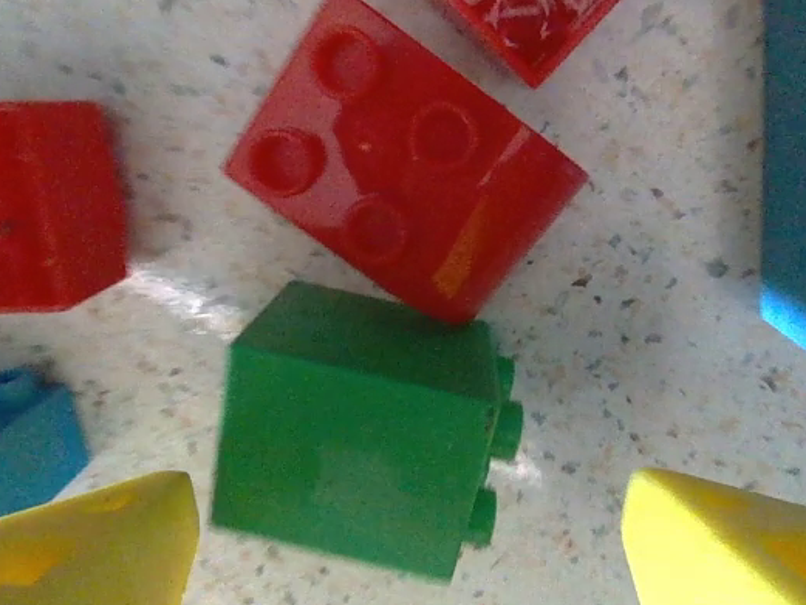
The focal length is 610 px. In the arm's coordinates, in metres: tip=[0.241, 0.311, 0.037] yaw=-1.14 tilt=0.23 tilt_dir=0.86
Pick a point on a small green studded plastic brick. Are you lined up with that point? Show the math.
Small green studded plastic brick: at (372, 415)
Spot straight below the gripper: (408, 500)
Error right in the image ~ -0.005 m
Error up in the image ~ 0.016 m
Image right, in the arm's axes = (cos(yaw), sin(yaw)) = (cos(-1.14), sin(-1.14)) = (0.418, -0.909)
Image up, in the arm's axes = (-sin(yaw), cos(yaw)) = (0.909, 0.418)
Move = error right * image right + error up * image up = -0.005 * (0.418, -0.909) + 0.016 * (0.909, 0.418) = (0.012, 0.011) m
Target = tip + move = (0.241, 0.311) + (0.012, 0.011) = (0.253, 0.322) m
Distance to move = sqrt(0.012**2 + 0.011**2) = 0.016 m
Lined up (within 0.02 m)? 0.016 < 0.02, so yes
